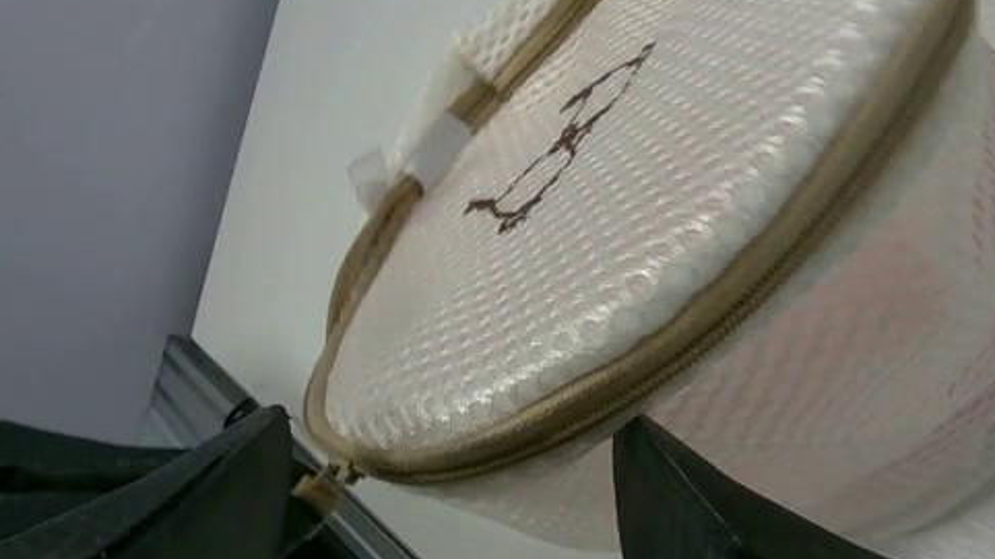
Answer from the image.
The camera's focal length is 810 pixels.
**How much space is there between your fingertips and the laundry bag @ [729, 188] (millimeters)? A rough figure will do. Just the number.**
65

